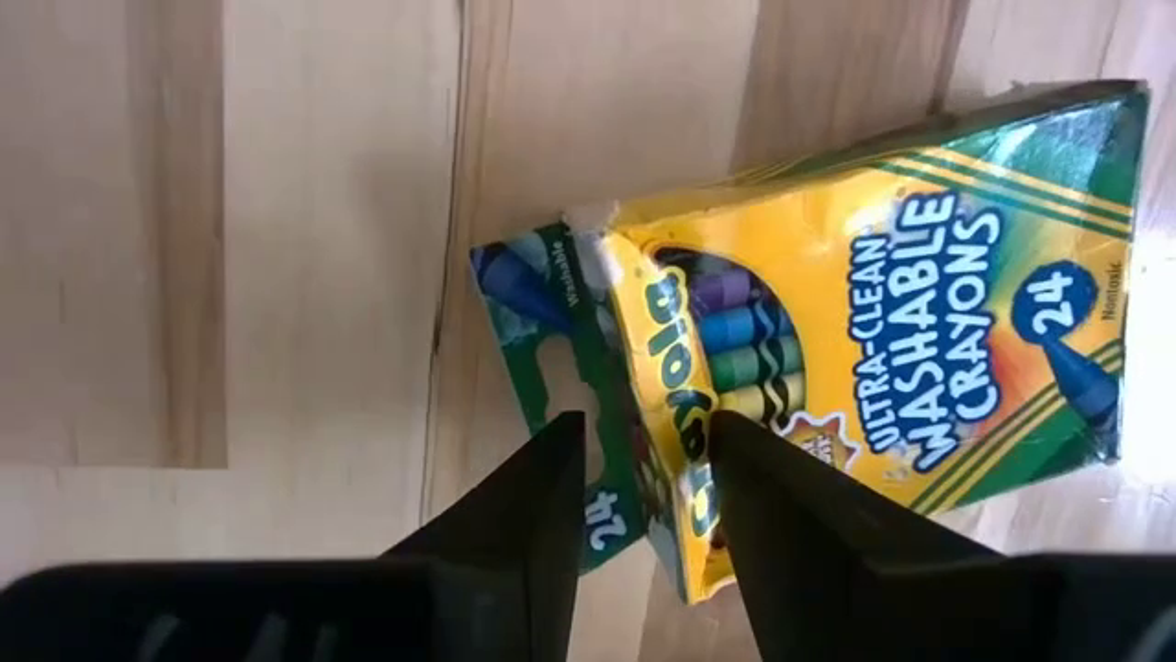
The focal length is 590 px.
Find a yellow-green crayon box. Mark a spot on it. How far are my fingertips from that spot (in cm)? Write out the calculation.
Where the fingertips would meet: pixel (657, 430), depth ≈ 10.9 cm
Yellow-green crayon box: pixel (868, 293), depth ≈ 10.4 cm
Ahead = object depth − fingertip depth = 10.4 − 10.9 = -0.5 cm
Right of the fingertips ≈ 3.7 cm
Down from the fingertips ≈ -2.5 cm
Distance = √(ahead² + right² + down²) = √((-0.5)² + 3.7² + (-2.5)²) = 4.5 cm
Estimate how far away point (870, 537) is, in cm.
6.1
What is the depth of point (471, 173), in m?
0.105
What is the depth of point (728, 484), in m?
0.092
